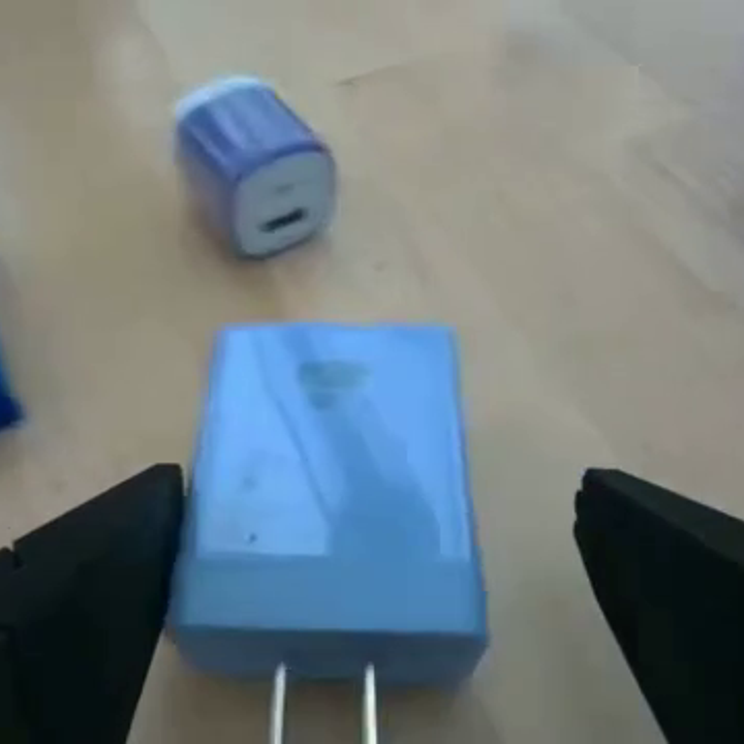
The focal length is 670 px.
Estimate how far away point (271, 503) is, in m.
0.10
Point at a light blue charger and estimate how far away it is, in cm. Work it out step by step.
Pixel: (333, 497)
Edge pixels: (327, 323), (327, 676)
Size in the image = 676 − 323 = 353 px
Actual size ≈ 5.7 cm
Depth = focal length × actual size ÷ size in the image = 670 × 5.7 ÷ 353 = 10.8 cm
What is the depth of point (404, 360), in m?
0.11
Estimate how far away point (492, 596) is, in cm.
11.6
